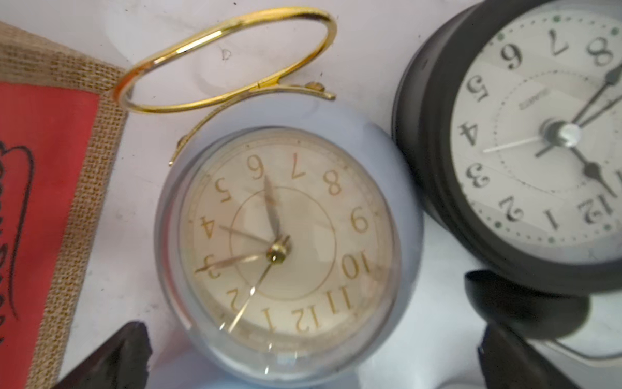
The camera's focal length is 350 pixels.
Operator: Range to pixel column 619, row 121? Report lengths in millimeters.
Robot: 88
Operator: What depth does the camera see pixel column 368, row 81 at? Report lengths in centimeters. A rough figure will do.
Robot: 14
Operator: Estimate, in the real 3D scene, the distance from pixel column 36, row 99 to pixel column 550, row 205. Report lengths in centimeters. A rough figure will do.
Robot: 17
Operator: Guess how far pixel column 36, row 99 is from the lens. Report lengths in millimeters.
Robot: 123
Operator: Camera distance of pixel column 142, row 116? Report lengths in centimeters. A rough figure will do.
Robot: 15
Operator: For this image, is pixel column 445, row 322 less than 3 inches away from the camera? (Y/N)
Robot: N.
